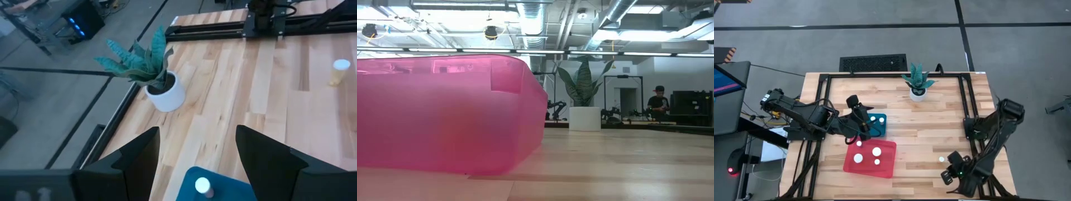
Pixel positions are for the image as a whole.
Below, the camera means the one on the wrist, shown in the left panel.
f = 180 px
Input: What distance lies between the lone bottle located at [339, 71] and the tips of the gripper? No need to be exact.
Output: approx 45 cm
